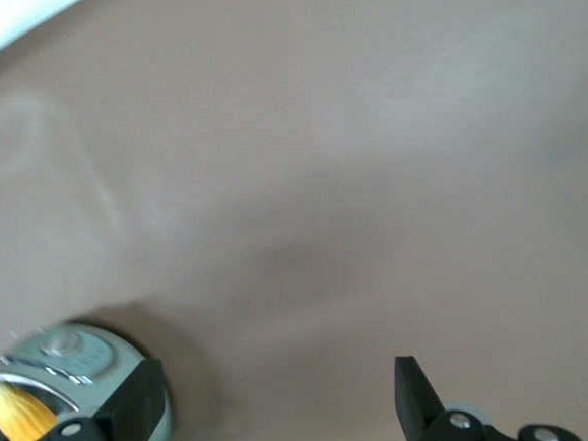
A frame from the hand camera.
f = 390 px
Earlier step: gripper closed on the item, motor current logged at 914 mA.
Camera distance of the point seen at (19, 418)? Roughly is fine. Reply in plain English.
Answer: Seen from the camera, the point seen at (19, 418) lies at a depth of 45 cm.
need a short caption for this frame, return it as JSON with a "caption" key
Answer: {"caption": "Black gripper fingers over a plain beige surface, with a rounded grey-green object at lower left"}
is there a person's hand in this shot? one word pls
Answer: No
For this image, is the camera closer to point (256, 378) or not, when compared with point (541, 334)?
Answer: No.
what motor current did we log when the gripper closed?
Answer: The logged motor current was 914 mA.
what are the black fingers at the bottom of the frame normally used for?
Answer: They're normally used to grip and hold objects so the robot or operator can move them.
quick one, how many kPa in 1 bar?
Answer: 100 kPa
